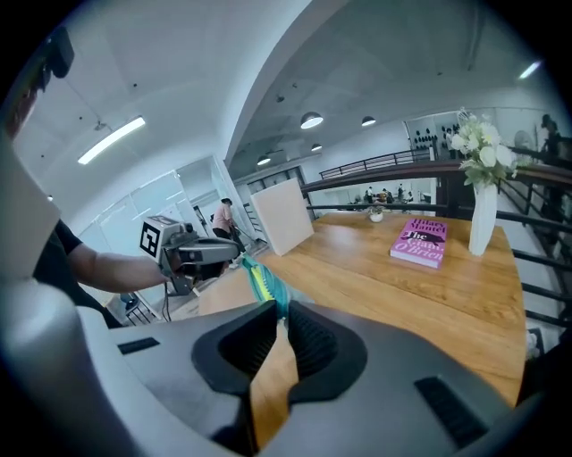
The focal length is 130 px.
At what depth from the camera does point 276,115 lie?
2889 millimetres

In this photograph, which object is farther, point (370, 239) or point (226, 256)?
point (370, 239)

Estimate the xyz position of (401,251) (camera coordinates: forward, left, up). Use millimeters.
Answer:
(340, -358, -55)

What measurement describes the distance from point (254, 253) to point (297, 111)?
3.856 meters

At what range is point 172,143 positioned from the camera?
196.9 centimetres

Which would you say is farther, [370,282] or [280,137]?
[280,137]

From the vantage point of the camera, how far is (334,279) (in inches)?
15.67

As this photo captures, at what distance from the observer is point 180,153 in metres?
2.116

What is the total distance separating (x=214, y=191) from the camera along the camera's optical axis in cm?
396.4

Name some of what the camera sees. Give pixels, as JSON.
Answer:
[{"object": "pouch", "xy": [263, 278]}]

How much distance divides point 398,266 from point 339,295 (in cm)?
20.2

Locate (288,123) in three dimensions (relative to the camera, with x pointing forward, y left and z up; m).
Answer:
(3.498, -0.088, 3.393)

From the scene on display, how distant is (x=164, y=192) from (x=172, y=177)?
1.127ft

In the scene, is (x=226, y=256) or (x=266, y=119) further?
(x=266, y=119)

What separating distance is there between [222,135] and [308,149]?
411.2cm

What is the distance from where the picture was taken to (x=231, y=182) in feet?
9.217

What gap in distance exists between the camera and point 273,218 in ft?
1.990

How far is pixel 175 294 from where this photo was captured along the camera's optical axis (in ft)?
0.707
